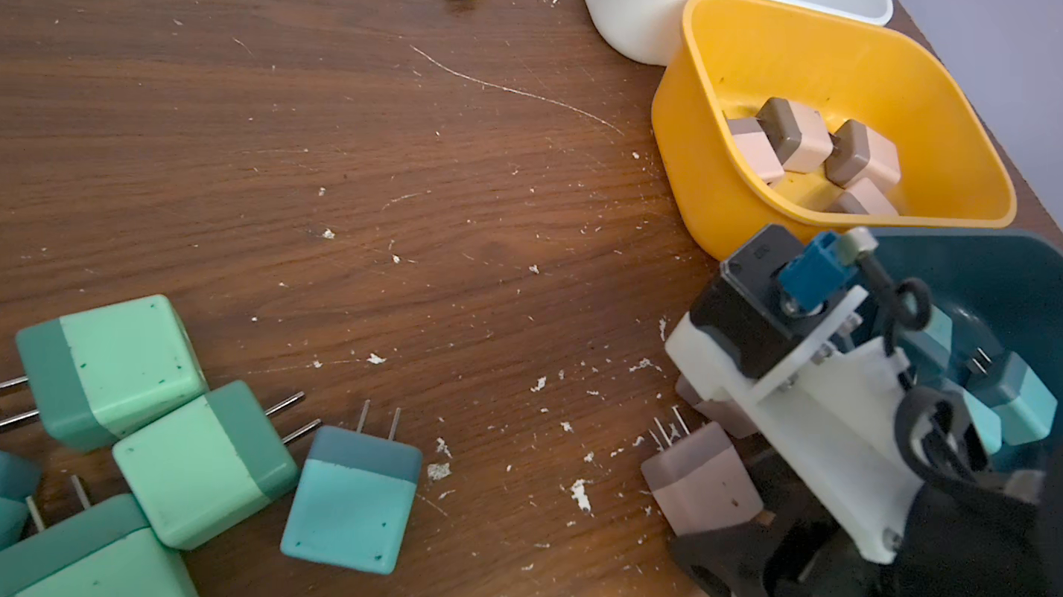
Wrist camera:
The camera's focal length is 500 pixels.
Query: i wonder if the teal box at pixel (354, 495) is wider than 0.9 in
(Y/N)
Result: Y
Query: What is the distance between the camera and the teal box at pixel (354, 495)? No need to be exact.
Result: Looks like 7 in.
